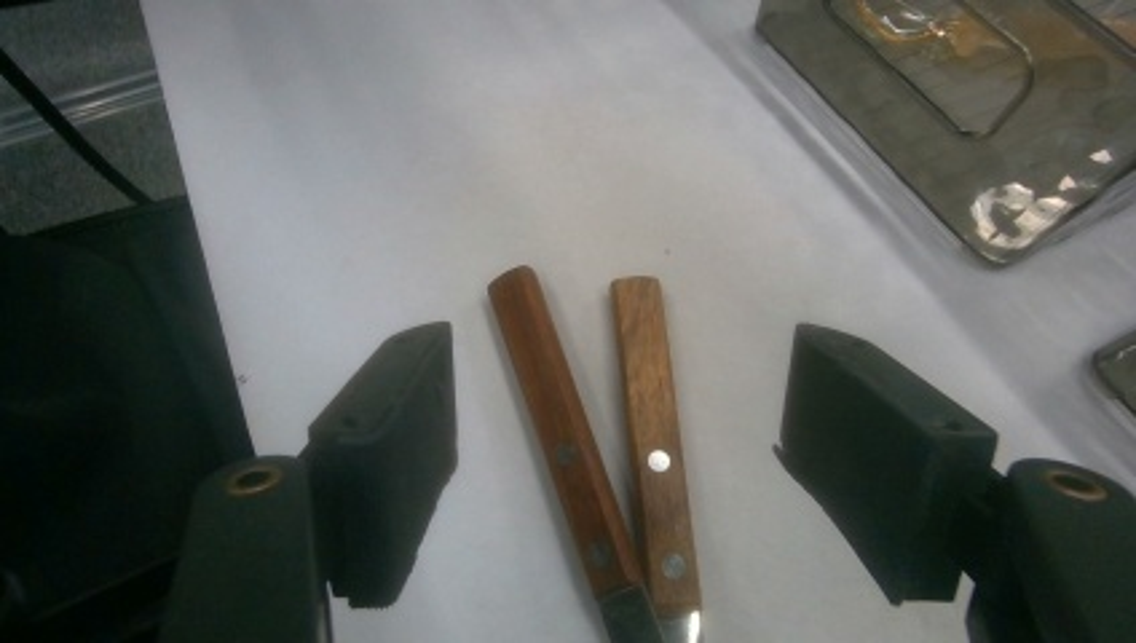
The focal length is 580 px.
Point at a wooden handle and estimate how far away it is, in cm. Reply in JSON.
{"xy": [668, 558], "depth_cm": 14.6}
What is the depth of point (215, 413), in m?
0.181
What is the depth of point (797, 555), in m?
0.159
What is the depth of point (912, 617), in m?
0.153
